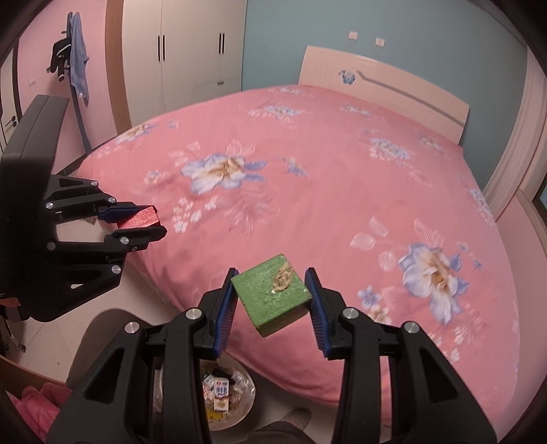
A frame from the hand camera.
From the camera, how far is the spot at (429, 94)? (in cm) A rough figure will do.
122 cm.
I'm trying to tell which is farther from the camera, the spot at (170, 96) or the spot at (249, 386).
The spot at (170, 96).
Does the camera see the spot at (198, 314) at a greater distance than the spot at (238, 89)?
No.
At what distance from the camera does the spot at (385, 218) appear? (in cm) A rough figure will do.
46 cm.
